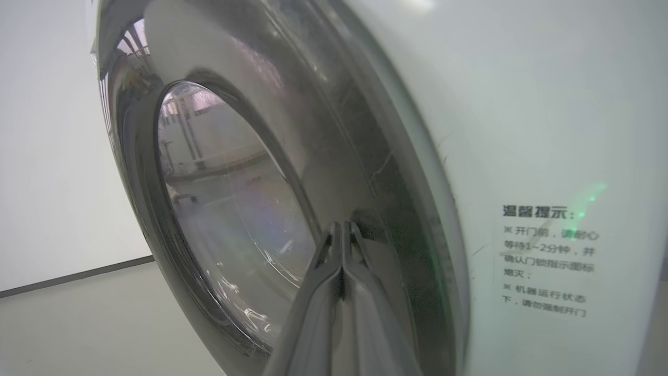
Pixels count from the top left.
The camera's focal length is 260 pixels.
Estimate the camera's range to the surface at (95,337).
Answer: 35.4 in
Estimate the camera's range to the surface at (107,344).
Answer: 33.8 in
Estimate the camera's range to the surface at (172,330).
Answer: 34.6 in
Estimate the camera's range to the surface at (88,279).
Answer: 47.4 in
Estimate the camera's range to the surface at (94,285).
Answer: 45.6 in
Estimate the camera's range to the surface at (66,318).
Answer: 39.6 in
